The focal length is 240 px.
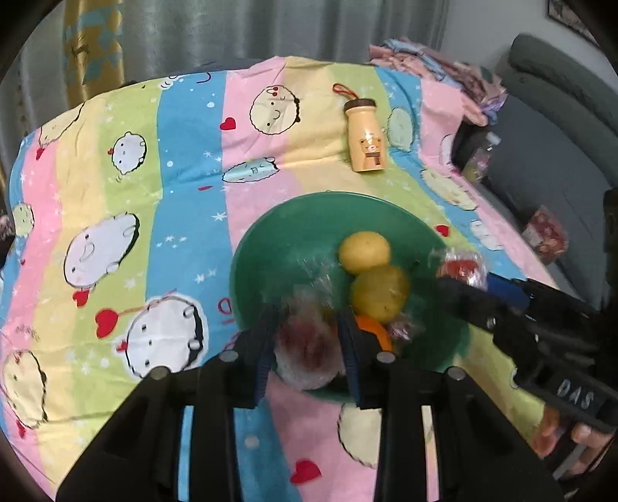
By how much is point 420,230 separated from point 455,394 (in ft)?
0.659

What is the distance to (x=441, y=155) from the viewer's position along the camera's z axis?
21.22 inches

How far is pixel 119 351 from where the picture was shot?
0.586ft

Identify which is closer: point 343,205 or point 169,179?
point 343,205

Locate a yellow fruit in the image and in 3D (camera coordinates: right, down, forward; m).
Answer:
(365, 251), at (0.056, -0.001, 0.237)

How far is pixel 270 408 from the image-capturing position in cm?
17.4

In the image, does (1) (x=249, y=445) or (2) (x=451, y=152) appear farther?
(2) (x=451, y=152)

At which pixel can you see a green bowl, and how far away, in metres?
(247,263), 0.193 metres

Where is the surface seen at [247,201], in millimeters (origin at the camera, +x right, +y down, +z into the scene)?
(-95, -77, 342)

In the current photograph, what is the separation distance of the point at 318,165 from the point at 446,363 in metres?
0.393

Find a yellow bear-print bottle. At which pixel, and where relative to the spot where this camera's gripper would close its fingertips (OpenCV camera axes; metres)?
(365, 133), offset (0.099, -0.246, 0.246)

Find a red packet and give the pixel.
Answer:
(545, 236)

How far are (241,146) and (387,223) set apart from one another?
0.282 m

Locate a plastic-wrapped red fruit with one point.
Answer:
[309, 348]

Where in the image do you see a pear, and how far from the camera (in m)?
(381, 294), 0.198 m

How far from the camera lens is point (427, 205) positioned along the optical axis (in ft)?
1.262

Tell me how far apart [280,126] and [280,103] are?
0.045 m

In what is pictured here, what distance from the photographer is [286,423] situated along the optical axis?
16.5 centimetres

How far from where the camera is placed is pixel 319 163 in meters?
0.438

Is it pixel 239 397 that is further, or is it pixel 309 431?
pixel 309 431

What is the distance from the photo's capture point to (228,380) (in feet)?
0.226

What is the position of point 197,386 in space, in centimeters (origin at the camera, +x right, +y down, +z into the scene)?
(-3.6, 4.2, 6.0)

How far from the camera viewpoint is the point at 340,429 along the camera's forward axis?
0.163 metres
